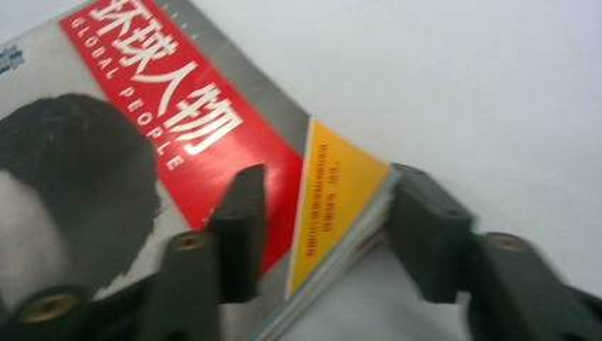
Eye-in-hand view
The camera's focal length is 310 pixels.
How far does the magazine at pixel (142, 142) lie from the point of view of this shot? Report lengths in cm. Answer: Somewhere near 13.7 centimeters.
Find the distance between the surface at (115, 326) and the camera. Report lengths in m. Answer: Maybe 0.058 meters.
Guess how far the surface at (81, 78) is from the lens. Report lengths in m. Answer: Roughly 0.159 meters from the viewpoint.
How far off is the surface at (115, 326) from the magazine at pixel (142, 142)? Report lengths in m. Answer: 0.096 meters or so.
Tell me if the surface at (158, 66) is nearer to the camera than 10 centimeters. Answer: no
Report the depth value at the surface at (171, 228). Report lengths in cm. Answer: Its depth is about 11.8 centimeters.
